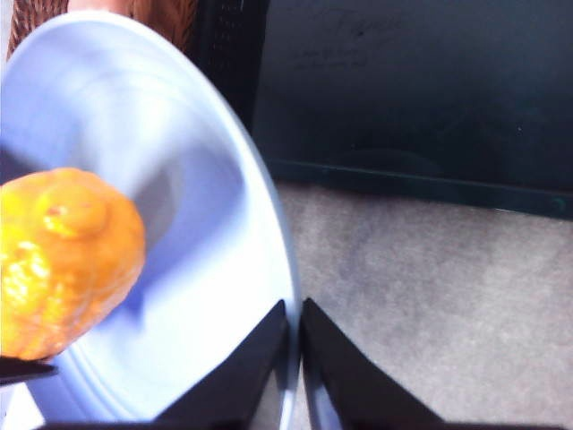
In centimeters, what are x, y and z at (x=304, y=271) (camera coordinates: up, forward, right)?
(-3.4, 23.6, 0.7)

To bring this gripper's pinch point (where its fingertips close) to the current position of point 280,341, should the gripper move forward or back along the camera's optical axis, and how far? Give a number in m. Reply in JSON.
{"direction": "back", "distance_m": 0.030}

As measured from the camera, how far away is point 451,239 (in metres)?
0.189

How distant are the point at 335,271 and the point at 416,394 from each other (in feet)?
0.234

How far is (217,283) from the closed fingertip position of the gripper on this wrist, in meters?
0.038

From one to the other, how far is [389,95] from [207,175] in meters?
0.115

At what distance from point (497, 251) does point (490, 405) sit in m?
0.067

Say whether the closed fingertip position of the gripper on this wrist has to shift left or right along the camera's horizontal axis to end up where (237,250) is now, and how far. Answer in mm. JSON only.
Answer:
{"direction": "left", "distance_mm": 20}

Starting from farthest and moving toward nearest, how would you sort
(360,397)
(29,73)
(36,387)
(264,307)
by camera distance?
(36,387) > (29,73) > (264,307) > (360,397)

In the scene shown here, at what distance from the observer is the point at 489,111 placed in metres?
0.180

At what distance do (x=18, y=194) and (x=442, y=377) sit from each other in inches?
7.35

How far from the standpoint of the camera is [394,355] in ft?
0.661

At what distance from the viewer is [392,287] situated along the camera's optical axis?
0.670ft

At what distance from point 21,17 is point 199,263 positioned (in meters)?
0.328

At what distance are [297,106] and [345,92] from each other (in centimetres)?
3.3

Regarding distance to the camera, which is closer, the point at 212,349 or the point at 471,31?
the point at 212,349

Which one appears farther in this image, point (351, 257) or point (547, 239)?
point (351, 257)

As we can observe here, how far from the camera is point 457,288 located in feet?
0.611

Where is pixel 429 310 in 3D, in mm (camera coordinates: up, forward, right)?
(-46, 193, 65)

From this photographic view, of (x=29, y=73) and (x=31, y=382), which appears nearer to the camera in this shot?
(x=29, y=73)

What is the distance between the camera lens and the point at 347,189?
220 mm

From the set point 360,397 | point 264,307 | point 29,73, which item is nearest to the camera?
point 360,397

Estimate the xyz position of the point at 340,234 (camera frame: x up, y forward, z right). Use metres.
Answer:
(-0.011, 0.224, 0.026)

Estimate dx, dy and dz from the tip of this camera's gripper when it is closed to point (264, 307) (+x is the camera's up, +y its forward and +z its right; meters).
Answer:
(-0.001, 0.010, -0.011)

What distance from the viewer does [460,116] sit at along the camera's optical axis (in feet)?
0.615

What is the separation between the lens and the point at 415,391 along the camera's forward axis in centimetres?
19.4

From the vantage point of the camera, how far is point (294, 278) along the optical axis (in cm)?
10.7
